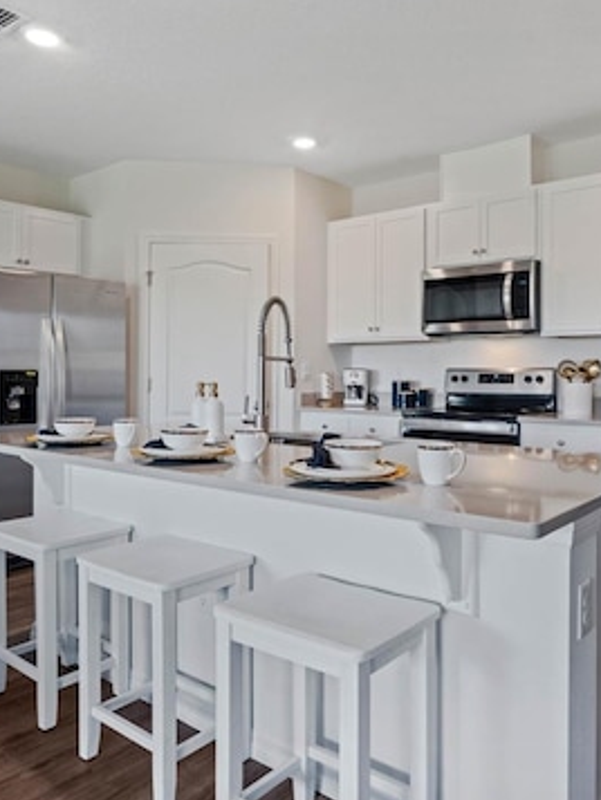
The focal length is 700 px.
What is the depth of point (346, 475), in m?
1.58
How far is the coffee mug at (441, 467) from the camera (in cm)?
151.9
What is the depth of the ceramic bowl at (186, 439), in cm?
197.6
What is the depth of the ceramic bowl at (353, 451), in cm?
162.4
